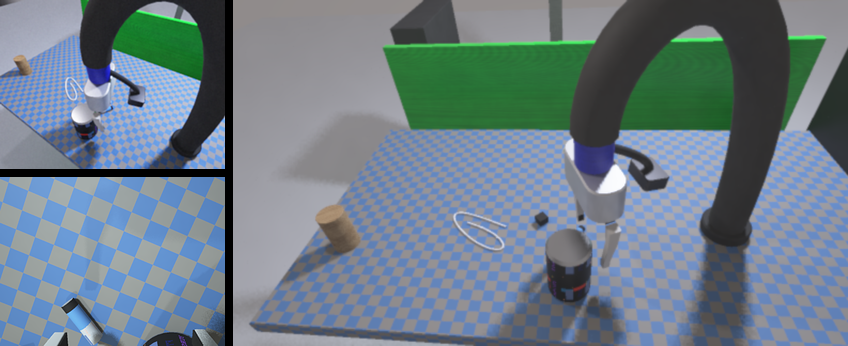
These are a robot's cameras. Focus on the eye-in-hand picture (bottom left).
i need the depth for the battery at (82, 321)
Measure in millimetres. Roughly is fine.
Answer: 177 millimeters
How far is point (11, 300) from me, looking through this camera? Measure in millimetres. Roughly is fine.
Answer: 200 millimeters
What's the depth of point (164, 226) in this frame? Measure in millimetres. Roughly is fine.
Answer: 159 millimeters
